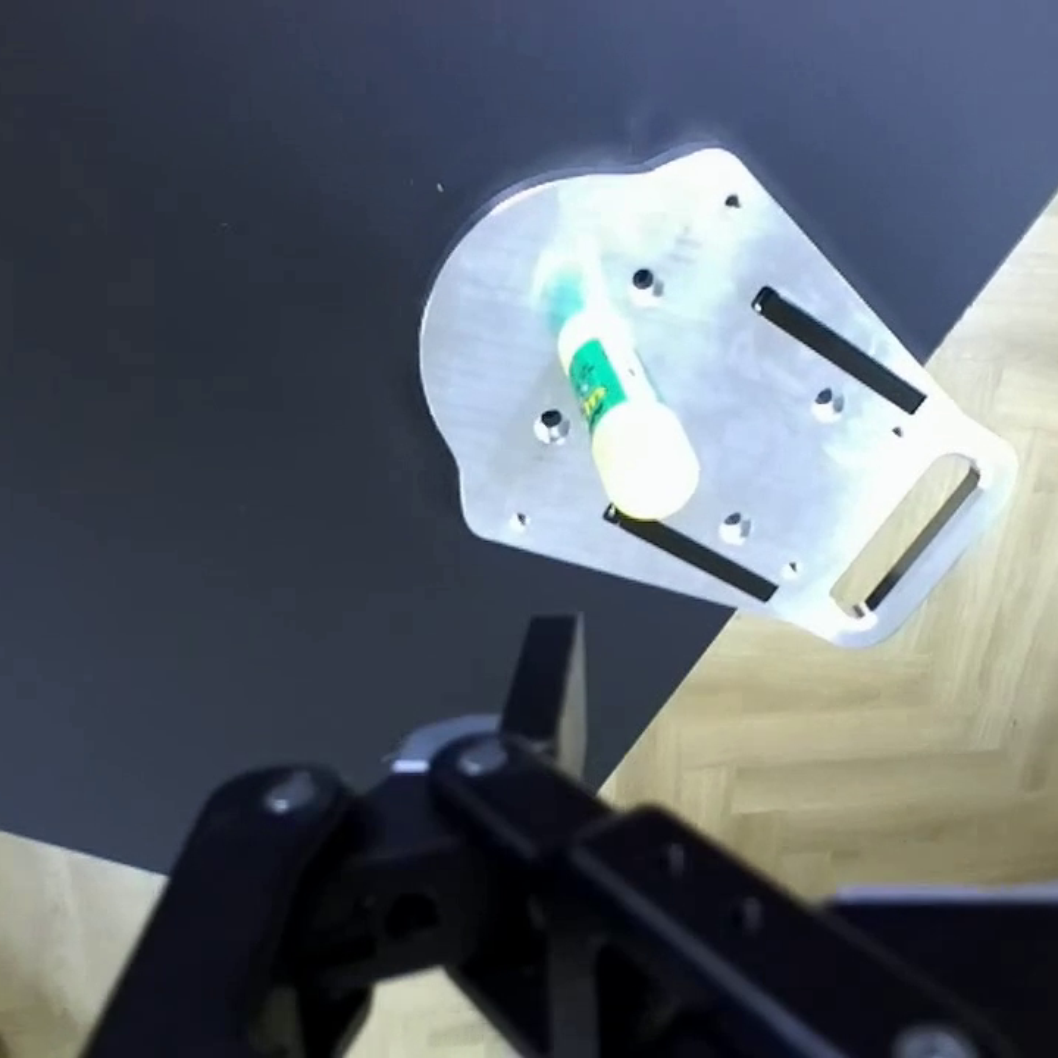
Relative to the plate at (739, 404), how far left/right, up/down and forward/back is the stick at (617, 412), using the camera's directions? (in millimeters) Left by 47 millimetres, down by 15 millimetres and back by 107 millimetres
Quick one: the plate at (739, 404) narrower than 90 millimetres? No
